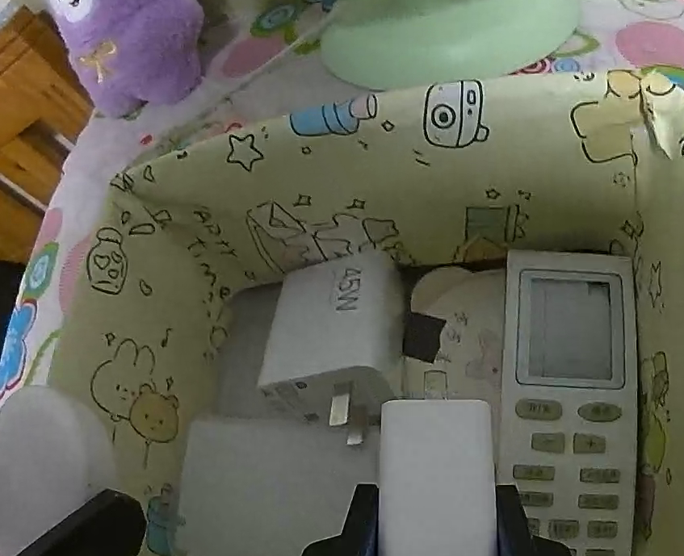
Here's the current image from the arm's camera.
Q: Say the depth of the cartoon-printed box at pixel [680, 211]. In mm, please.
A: 102 mm
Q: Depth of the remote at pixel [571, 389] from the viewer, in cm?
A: 13.5 cm
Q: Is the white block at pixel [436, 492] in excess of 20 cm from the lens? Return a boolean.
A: False
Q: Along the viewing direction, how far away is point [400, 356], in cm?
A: 17.5 cm
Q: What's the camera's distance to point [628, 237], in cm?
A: 14.7 cm
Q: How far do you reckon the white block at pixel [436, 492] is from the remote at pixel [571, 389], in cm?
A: 6.5 cm
